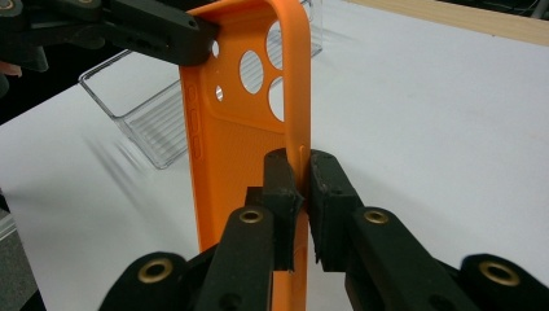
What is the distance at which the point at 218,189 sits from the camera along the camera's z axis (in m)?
0.149

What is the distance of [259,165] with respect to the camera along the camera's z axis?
10.9 centimetres

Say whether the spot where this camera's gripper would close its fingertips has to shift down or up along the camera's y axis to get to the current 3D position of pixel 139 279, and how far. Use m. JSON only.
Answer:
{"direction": "down", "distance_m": 0.017}

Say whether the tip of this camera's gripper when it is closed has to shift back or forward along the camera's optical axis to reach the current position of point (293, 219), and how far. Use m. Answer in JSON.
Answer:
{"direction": "back", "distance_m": 0.039}

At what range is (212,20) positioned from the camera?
0.113 metres

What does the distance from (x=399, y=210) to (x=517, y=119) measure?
5.75 inches

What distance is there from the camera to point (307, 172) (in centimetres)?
9.2

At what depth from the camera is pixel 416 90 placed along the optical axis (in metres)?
0.293

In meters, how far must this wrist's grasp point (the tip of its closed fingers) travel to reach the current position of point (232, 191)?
0.039

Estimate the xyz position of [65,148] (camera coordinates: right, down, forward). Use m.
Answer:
(-0.239, -0.007, 0.320)

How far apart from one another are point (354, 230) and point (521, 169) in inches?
9.21

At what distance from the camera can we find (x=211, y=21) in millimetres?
113

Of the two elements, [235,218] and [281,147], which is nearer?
[235,218]

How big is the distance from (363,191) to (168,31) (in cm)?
18.3

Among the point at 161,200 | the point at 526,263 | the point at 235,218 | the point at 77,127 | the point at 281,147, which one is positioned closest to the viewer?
the point at 235,218

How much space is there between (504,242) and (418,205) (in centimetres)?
5.6

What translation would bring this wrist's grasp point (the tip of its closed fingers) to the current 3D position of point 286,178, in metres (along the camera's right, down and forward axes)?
(-0.005, 0.000, -0.034)

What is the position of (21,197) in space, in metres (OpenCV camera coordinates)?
(-0.257, 0.043, 0.284)

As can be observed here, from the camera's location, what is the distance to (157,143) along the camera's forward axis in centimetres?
29.9

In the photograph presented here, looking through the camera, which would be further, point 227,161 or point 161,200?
point 161,200

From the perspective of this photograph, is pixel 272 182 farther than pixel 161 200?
No

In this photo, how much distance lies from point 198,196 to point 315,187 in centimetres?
9.1

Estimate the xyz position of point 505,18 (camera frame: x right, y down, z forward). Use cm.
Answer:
(31.1, -18.2, 37.5)

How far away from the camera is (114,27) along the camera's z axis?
4.24 inches

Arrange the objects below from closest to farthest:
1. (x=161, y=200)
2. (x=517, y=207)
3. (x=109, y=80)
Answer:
(x=517, y=207) < (x=161, y=200) < (x=109, y=80)

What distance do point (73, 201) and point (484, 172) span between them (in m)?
0.368

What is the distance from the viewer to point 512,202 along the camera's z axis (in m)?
0.206
